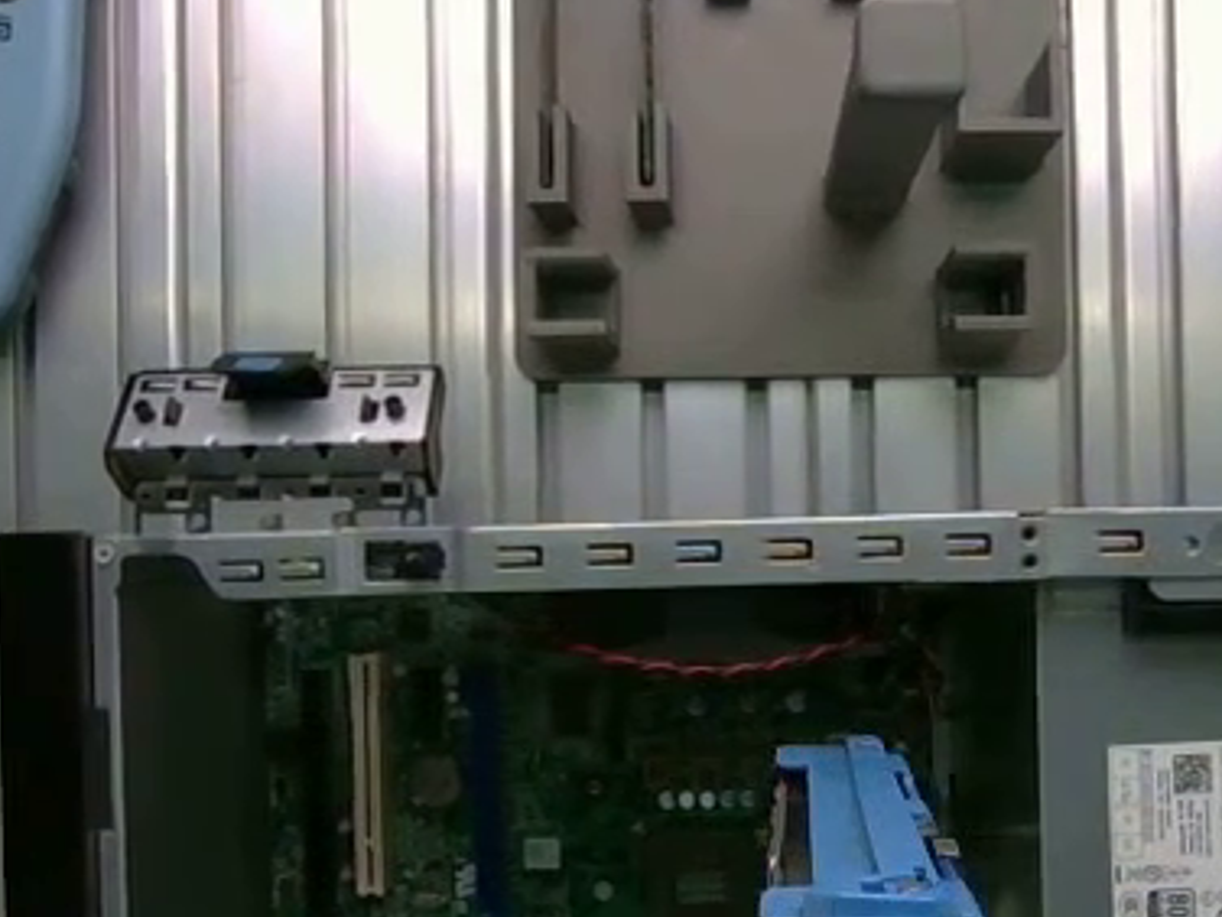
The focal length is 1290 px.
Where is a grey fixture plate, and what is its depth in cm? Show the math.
Location: (788, 82)
Endpoints: (516, 81), (1068, 73)
Size in the image = sqrt((1068 - 516)^2 + (81 - 73)^2) = 552 px
Physical size ≈ 20.1 cm
Depth = focal length * physical size / size in the image = 1290 * 20.1 / 552 = 47.0 cm
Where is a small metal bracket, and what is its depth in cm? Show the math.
Location: (271, 424)
Endpoints: (105, 442), (437, 442)
Size in the image = 437 - 105 = 332 px
Physical size ≈ 9.0 cm
Depth = focal length * physical size / size in the image = 1290 * 9.0 / 332 = 35.0 cm
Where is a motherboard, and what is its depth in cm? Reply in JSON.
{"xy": [619, 837], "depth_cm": 46.9}
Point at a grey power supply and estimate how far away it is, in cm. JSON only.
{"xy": [1197, 886], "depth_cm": 33.1}
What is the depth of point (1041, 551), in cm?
31.5
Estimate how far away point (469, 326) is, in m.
0.485
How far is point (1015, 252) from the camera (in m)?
0.443
